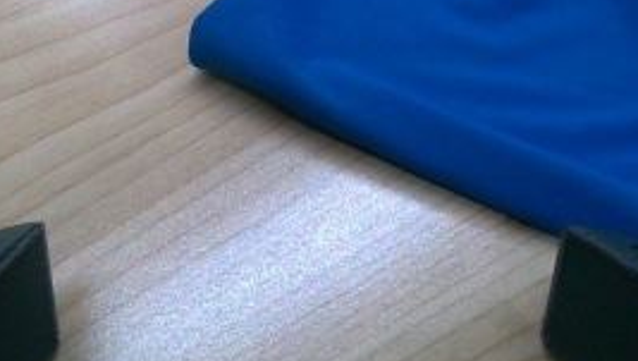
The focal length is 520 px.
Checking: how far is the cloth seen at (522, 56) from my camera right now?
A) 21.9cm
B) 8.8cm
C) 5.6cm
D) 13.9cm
D
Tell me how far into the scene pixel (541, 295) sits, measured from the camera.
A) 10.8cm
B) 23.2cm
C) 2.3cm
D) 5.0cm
A
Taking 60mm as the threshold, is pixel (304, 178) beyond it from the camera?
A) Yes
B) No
A
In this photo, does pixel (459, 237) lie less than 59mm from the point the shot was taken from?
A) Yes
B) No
B
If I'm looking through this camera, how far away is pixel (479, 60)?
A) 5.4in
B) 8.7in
A
